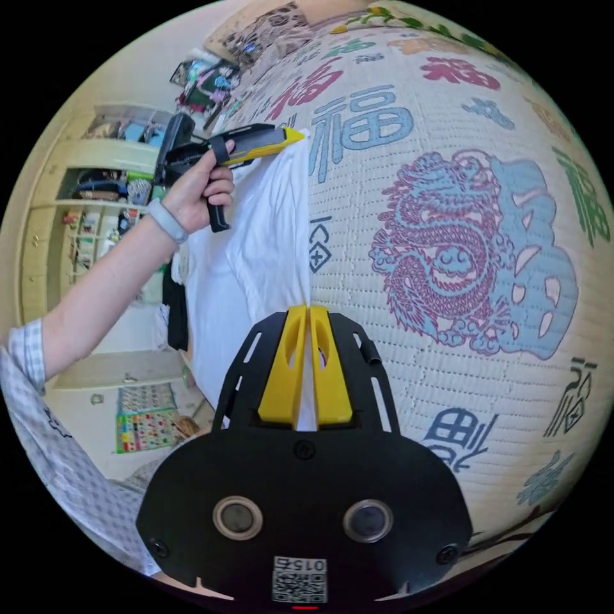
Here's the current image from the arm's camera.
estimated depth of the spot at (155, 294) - 2014 millimetres
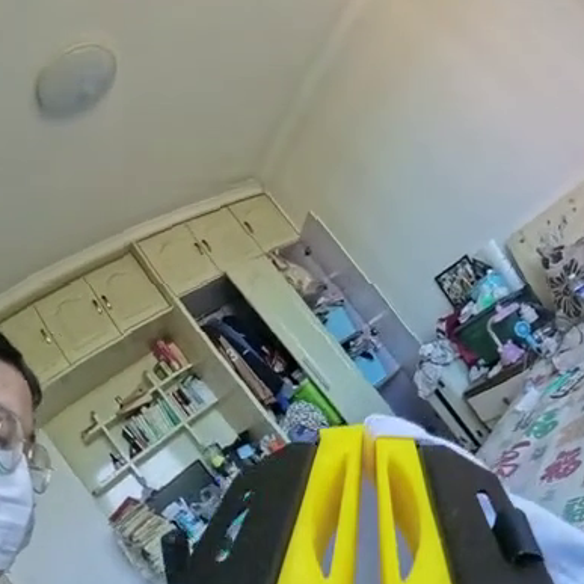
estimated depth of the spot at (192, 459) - 3157 millimetres
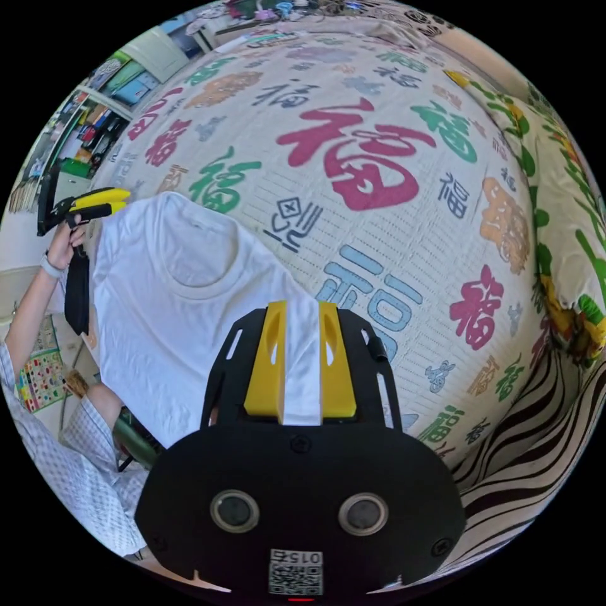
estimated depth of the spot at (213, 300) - 222 millimetres
